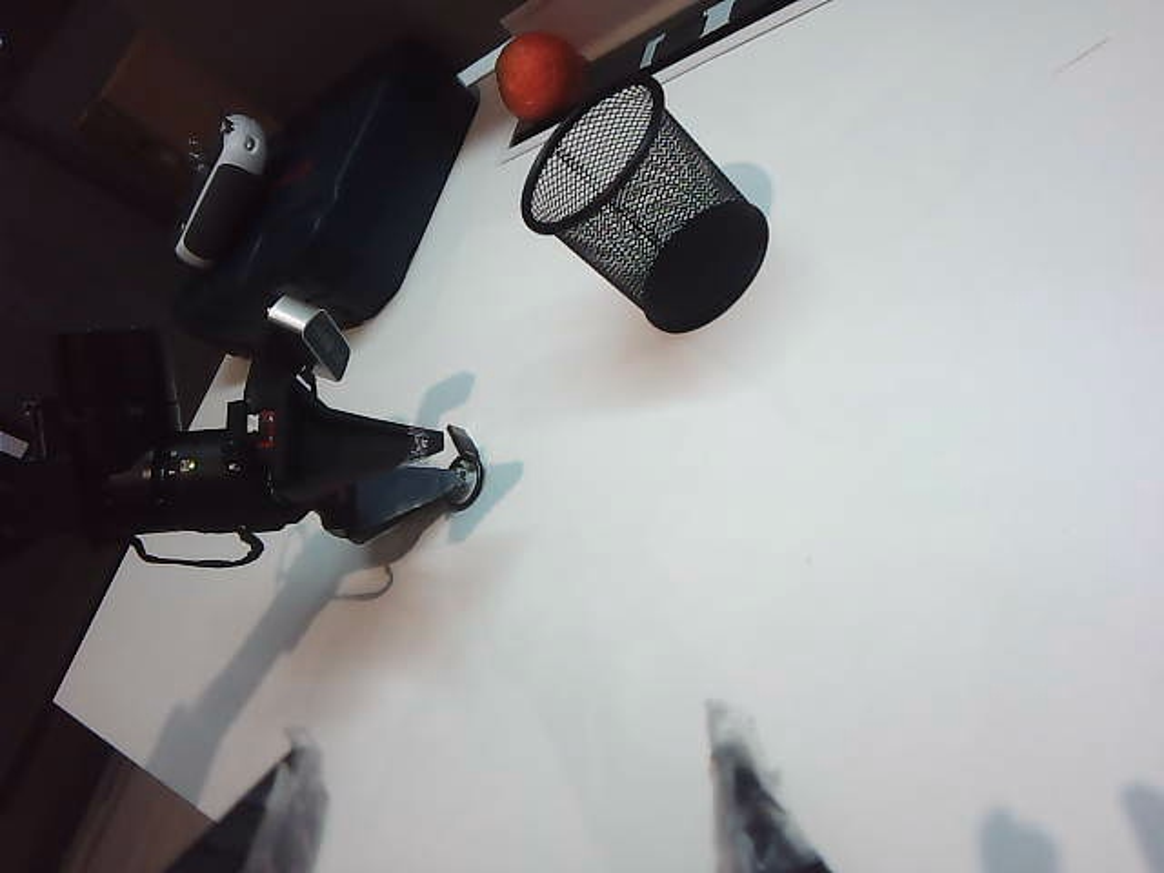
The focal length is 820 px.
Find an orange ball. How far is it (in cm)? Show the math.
Position in the image: (539, 64)
Opposite edges: (506, 106), (569, 43)
Apparent span = sqrt((569 - 506)^2 + (106 - 43)^2) = 89 px
True span: about 7.2 cm
Depth = focal length * true span / apparent span = 820 * 7.2 / 89 = 66.3 cm
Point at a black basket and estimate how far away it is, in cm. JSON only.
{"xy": [621, 186], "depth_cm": 37.2}
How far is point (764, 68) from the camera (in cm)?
51.0
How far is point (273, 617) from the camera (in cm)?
62.8
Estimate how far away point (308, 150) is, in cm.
84.4
